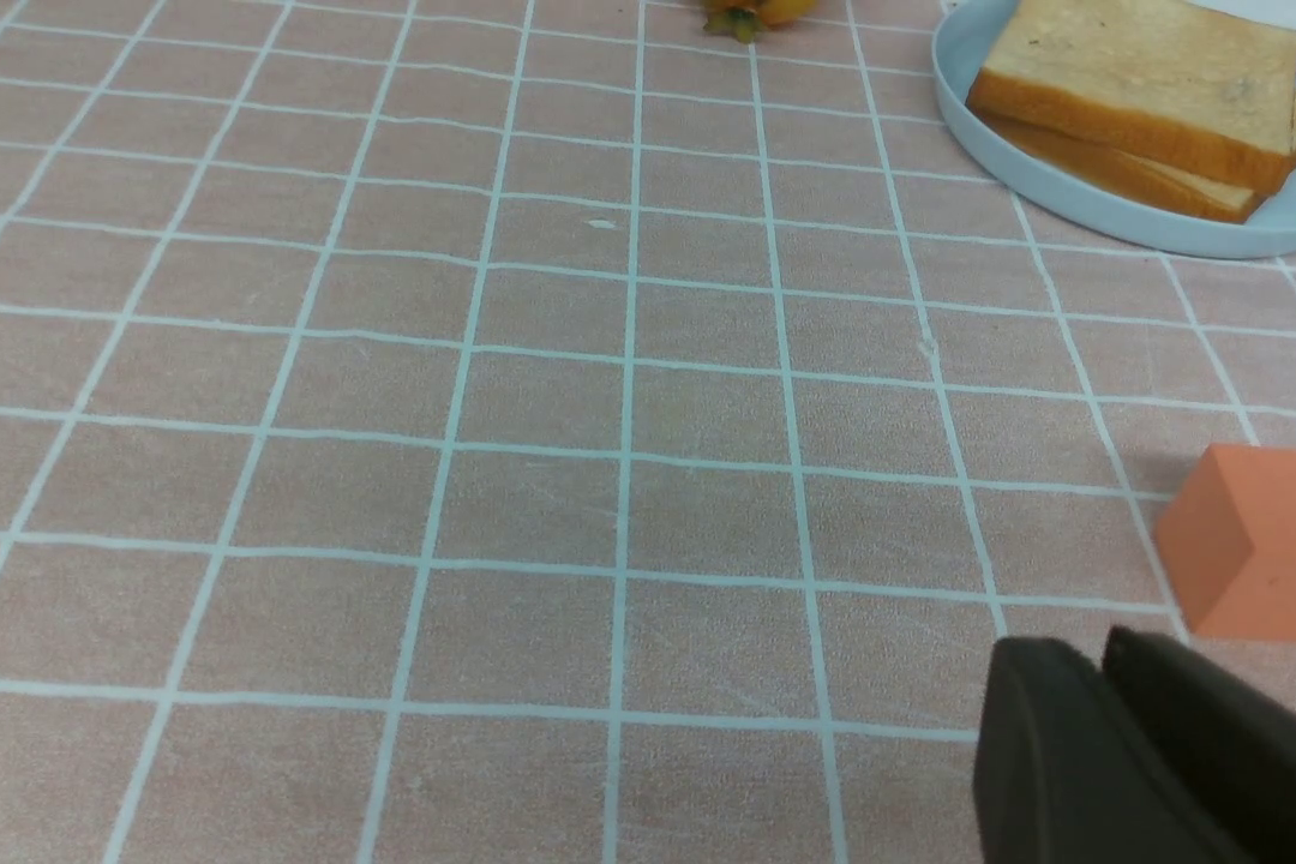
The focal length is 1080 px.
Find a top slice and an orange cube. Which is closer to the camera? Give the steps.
Top slice: at (1155, 76), depth ≈ 42.0 cm
Orange cube: at (1271, 544), depth ≈ 26.6 cm
Compare the depths: 26.6 < 42.0
Closer: orange cube
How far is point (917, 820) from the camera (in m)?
0.243
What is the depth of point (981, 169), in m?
0.451
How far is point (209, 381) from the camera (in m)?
0.317
